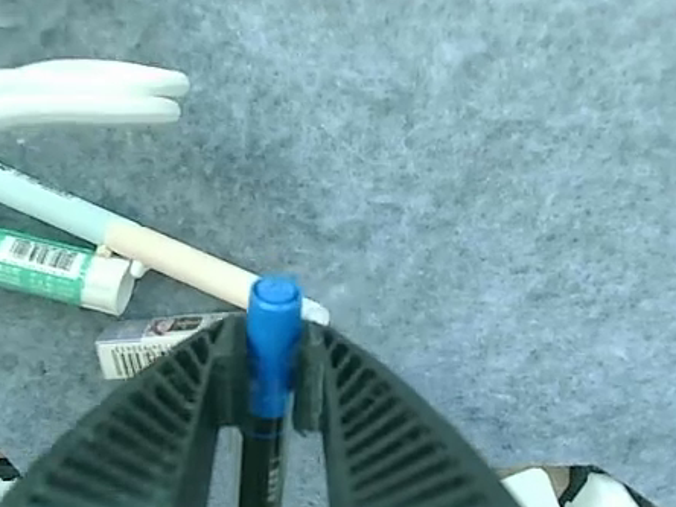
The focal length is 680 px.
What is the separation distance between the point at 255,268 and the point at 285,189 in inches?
1.21

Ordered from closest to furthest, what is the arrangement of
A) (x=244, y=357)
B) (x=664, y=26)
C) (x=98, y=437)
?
1. (x=98, y=437)
2. (x=244, y=357)
3. (x=664, y=26)

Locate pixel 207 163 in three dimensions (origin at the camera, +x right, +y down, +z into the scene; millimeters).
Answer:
(-43, -30, 225)

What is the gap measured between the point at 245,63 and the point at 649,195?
135 millimetres

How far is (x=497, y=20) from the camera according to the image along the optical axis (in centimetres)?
20.5

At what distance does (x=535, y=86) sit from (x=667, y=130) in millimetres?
43

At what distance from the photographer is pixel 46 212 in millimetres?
226

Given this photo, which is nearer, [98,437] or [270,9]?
[98,437]

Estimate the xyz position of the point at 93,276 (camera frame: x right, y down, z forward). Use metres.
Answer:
(-0.081, 0.008, 0.226)

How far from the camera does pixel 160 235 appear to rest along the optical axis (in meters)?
0.230

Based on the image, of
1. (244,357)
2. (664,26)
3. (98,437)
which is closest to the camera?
(98,437)

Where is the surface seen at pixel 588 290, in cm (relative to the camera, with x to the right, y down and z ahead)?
(8.4, 1.2, 23.4)

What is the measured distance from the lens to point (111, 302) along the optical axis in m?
0.228

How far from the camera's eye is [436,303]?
0.239 meters

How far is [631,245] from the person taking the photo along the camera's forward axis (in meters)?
0.228

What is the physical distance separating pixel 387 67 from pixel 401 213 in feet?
0.158

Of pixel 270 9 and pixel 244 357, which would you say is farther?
pixel 270 9

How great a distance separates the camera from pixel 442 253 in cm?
23.2

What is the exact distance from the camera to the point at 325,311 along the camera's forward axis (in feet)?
0.785

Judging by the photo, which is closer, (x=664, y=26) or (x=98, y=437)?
(x=98, y=437)

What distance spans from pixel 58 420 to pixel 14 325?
0.042 metres

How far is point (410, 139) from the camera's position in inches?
8.62

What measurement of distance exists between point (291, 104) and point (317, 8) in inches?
1.20
